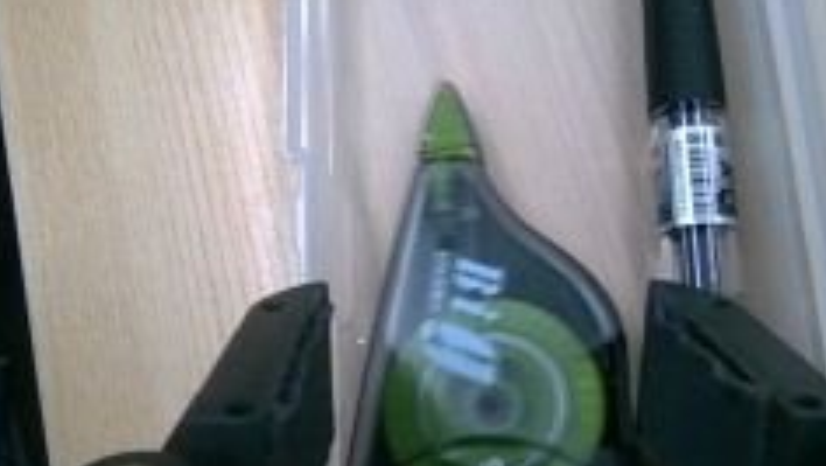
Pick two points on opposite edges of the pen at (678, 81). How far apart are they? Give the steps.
Real size ~ 1.1 cm
Edges: (649, 84), (722, 77)
Apparent size = sqrt((722 - 649)**2 + (84 - 77)**2) = 73 px
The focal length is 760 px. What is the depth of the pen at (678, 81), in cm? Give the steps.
Depth = focal length * real size / apparent size = 760 * 1.1 / 73 = 11.5 cm
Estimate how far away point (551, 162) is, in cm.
12.9
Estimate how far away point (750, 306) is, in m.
0.12
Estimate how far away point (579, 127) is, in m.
0.13
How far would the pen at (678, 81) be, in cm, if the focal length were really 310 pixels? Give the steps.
Depth = focal length * real size / apparent size = 310 * 1.1 / 73 = 4.7 cm
